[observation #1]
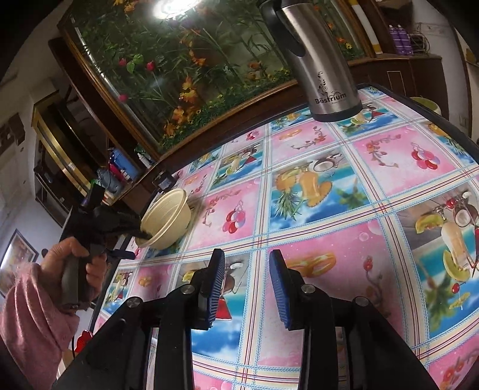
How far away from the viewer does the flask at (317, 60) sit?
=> 9.3 inches.
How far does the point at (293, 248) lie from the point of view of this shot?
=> 7.3 inches.
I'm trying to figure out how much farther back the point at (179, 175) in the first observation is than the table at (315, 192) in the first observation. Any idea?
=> 15.2 inches.
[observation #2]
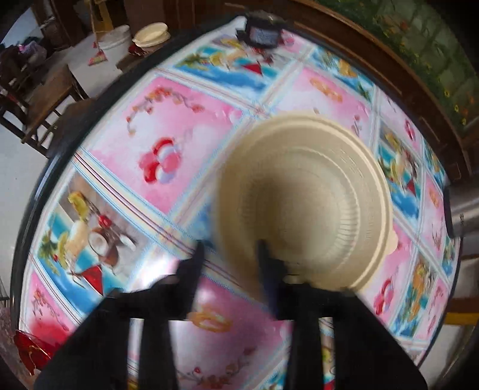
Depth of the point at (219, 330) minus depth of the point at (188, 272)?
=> 1.4 inches.
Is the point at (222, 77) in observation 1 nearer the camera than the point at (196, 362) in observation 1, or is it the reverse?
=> The point at (196, 362) in observation 1.
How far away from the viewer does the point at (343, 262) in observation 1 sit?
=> 5.7 inches.
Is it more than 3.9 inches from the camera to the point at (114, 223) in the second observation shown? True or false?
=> True.
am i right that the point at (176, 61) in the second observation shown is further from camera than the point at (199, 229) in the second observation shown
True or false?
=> True.
